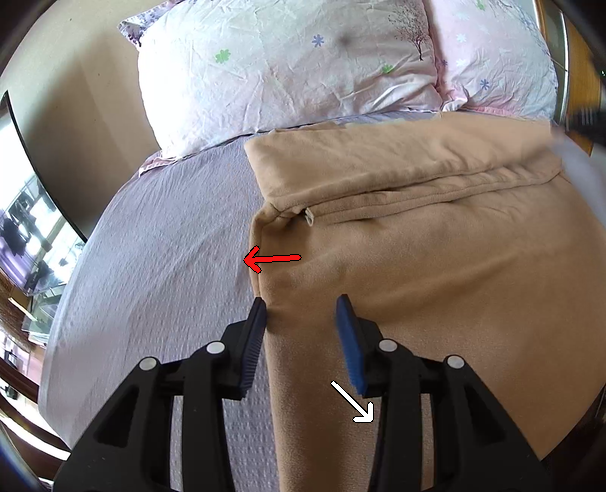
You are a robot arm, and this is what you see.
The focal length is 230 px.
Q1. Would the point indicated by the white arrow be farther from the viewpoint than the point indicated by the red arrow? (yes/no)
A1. no

